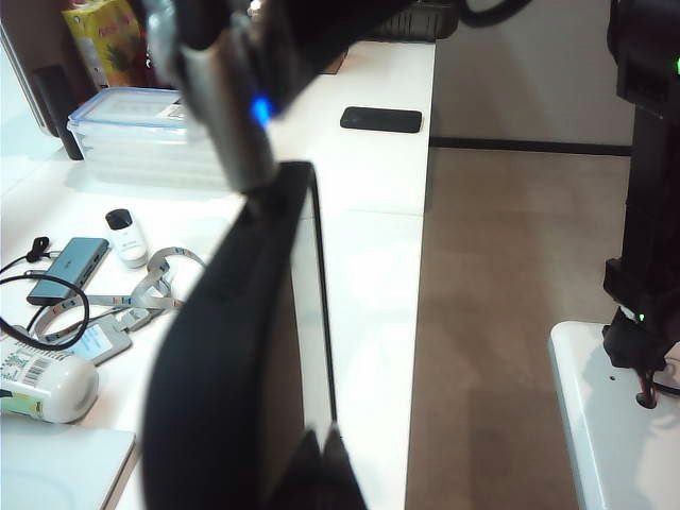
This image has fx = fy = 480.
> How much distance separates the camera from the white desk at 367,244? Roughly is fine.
Roughly 71 cm.
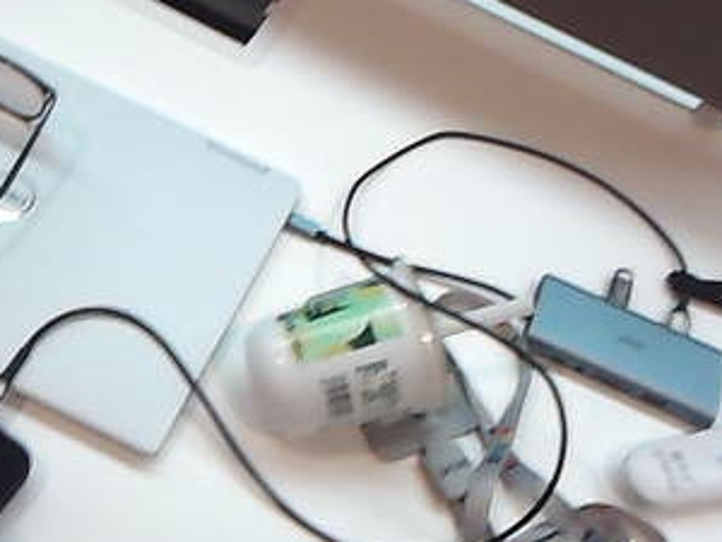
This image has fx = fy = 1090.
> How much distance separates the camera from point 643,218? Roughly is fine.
Roughly 76 cm.
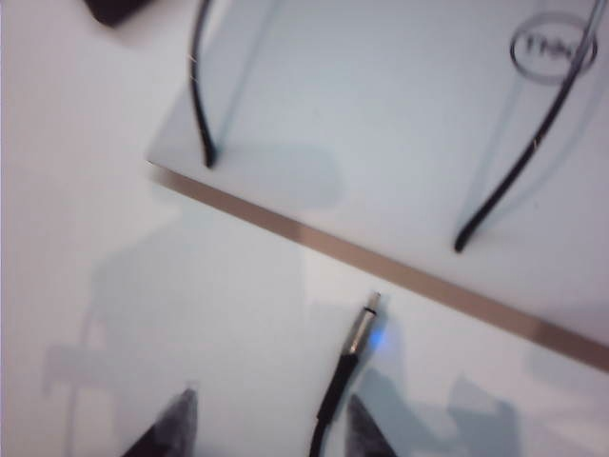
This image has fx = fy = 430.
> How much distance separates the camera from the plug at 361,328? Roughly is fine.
Roughly 17 cm.
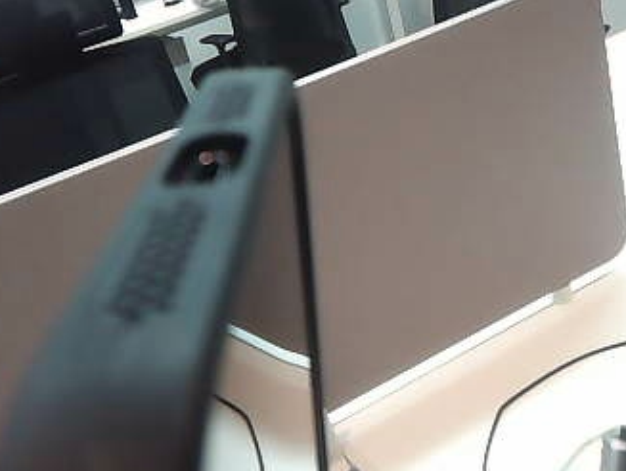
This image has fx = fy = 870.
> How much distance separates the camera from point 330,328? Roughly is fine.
Roughly 85 cm.
